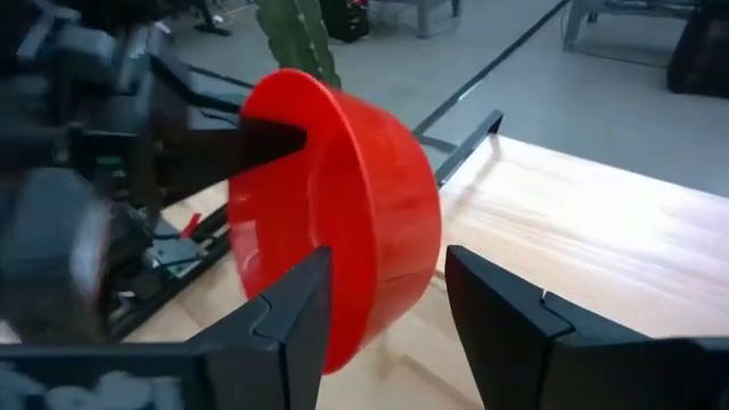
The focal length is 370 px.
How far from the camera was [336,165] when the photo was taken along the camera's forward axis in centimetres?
18.9

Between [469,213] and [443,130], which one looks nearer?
[469,213]

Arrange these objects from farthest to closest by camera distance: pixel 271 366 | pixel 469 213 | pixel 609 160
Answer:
pixel 609 160 > pixel 469 213 > pixel 271 366

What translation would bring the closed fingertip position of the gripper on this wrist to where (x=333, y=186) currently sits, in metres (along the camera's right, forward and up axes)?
(-0.026, 0.083, 0.028)

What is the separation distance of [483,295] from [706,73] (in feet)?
9.17

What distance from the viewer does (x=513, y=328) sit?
0.233 ft

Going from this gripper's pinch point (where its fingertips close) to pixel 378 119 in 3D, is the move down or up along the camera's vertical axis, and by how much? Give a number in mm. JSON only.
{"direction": "up", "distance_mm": 49}

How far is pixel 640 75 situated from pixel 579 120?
2.239 ft

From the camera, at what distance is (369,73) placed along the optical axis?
9.796 ft

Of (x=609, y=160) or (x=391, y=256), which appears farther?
(x=609, y=160)

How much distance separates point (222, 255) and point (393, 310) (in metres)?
0.48

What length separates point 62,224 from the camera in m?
0.10

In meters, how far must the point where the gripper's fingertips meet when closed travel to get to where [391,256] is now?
0.007

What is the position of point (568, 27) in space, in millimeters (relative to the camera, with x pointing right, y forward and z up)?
(1547, 2757, 1332)

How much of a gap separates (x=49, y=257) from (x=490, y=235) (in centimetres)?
29.7

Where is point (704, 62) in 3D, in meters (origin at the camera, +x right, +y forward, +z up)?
(1.860, 2.000, 0.779)

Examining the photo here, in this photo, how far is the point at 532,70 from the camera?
2626mm

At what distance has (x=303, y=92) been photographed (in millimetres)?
157

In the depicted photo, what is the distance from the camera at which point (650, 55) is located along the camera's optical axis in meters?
2.48

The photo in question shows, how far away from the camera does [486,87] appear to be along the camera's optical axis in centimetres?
254.4

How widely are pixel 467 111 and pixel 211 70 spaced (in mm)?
2315

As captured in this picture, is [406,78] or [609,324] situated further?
[406,78]

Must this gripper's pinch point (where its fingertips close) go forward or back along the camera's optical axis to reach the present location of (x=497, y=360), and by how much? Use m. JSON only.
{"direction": "back", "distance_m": 0.032}

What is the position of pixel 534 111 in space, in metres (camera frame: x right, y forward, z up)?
(1.049, 2.255, 0.575)

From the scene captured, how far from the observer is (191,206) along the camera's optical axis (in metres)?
0.64

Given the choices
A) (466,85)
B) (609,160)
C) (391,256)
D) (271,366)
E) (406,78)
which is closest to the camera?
(271,366)

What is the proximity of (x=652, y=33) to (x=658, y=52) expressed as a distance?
307mm
